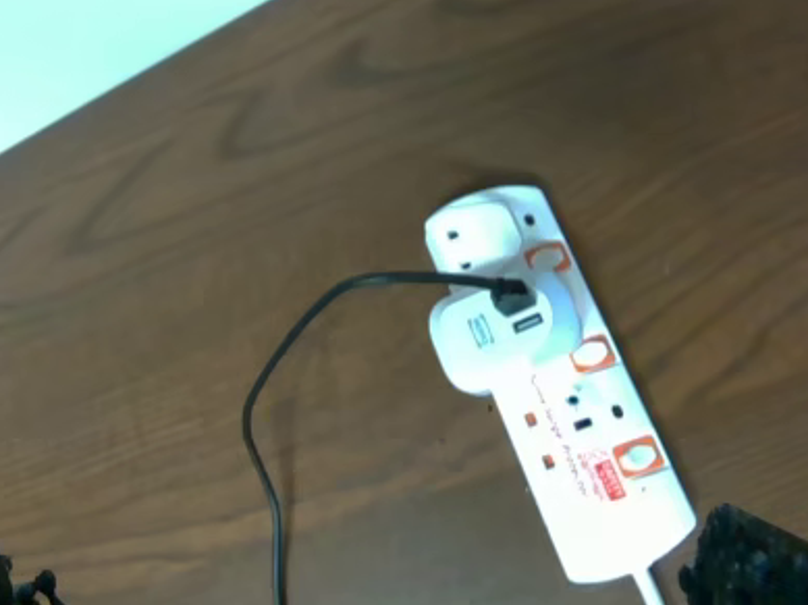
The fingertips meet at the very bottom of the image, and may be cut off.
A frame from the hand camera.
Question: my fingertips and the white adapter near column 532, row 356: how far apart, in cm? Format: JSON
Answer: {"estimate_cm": 24.7}

